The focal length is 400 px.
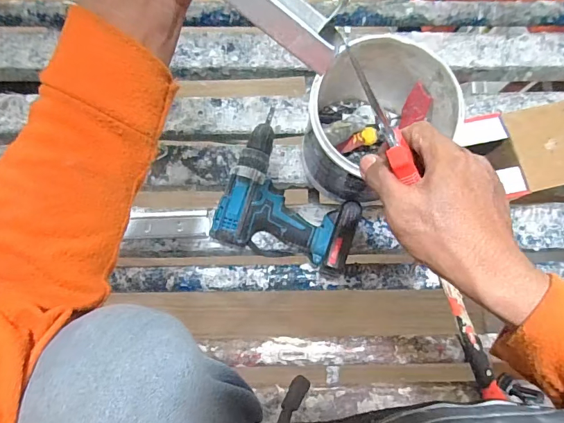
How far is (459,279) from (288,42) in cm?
18.6

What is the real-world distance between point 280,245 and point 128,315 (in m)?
0.41

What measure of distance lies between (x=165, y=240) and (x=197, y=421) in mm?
453

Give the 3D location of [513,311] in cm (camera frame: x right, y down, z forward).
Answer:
(14.3, 6.2, 24.7)

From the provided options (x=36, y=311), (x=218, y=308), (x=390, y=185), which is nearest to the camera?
(x=36, y=311)

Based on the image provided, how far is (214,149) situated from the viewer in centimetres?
66.3

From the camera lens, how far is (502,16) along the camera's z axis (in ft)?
2.35

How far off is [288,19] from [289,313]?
212.7cm

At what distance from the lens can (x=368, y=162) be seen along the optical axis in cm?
30.8

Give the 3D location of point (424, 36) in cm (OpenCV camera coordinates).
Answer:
(24.9, -30.7, 70.1)

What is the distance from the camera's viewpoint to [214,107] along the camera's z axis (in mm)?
678

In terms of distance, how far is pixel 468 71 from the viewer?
70.9 cm

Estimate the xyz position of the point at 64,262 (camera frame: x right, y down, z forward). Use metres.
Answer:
(-0.140, 0.033, 0.256)

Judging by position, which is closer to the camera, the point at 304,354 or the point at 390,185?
the point at 390,185

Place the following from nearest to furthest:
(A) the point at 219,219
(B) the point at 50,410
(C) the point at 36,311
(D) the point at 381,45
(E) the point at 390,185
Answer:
(B) the point at 50,410 → (C) the point at 36,311 → (E) the point at 390,185 → (D) the point at 381,45 → (A) the point at 219,219

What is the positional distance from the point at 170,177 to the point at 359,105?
0.33m

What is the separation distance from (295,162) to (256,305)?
1781 millimetres

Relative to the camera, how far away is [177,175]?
2.145 feet

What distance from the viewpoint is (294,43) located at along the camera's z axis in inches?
9.54

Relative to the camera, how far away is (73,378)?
193 millimetres

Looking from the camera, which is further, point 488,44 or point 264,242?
point 488,44

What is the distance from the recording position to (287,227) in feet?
1.94

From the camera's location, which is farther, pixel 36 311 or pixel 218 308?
pixel 218 308
